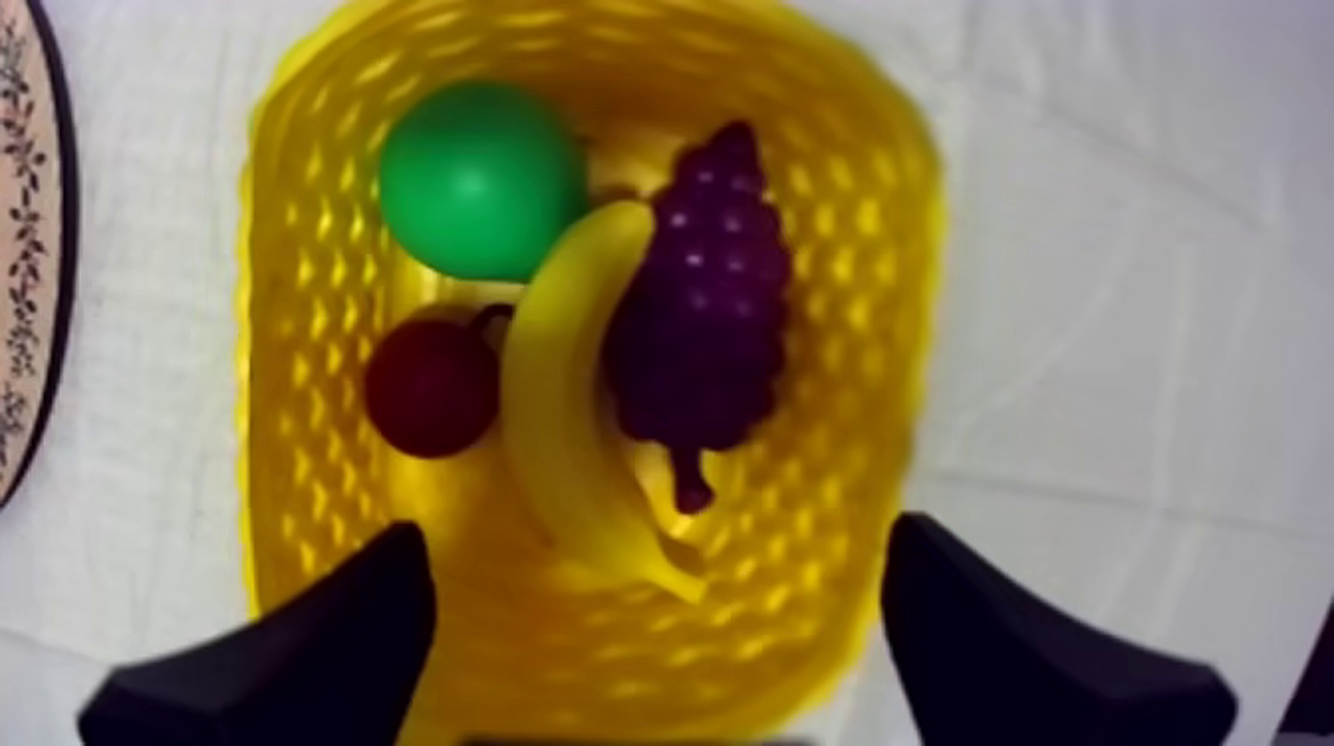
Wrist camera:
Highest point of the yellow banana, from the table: 0.048 metres.
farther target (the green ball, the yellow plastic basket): The yellow plastic basket.
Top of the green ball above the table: 0.061 metres.
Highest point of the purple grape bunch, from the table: 0.053 metres.
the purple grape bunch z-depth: 0.240 metres.
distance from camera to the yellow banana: 0.251 metres.
